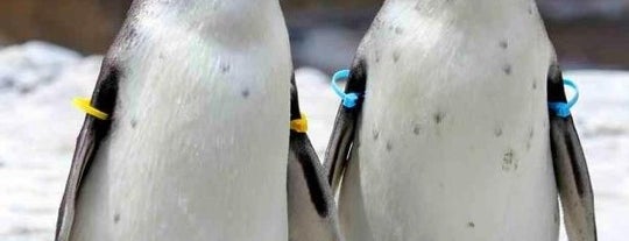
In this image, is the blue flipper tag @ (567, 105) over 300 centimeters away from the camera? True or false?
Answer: False
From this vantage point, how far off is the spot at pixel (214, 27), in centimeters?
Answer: Approximately 156.0 centimeters
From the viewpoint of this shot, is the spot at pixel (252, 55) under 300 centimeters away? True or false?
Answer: True
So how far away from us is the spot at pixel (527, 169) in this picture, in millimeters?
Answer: Approximately 1692 millimeters
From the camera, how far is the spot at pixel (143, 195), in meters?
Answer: Approximately 1.576 meters
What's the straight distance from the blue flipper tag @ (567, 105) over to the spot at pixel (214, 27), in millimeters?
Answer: Approximately 394 millimeters
